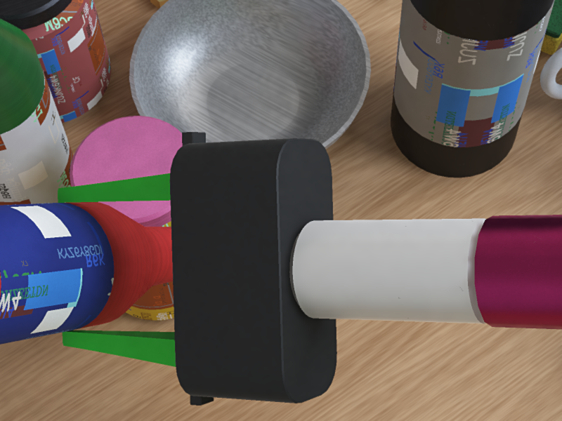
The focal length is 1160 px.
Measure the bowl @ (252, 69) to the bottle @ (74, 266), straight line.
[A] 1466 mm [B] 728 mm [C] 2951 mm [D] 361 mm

D

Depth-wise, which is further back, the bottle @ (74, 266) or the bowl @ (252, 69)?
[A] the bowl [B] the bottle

A

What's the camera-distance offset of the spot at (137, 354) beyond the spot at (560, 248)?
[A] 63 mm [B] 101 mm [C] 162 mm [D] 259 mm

B

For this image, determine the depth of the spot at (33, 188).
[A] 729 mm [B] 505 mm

A

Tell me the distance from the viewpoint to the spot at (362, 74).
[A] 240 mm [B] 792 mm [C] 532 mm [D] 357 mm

B

